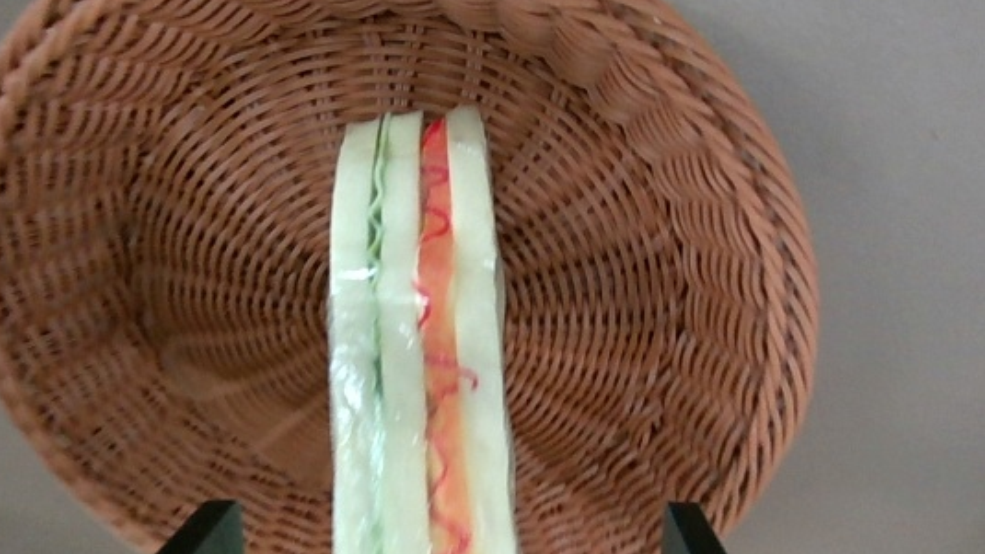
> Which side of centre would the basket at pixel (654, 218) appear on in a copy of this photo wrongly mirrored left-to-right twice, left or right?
right
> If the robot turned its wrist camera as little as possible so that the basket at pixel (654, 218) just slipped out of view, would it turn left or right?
left
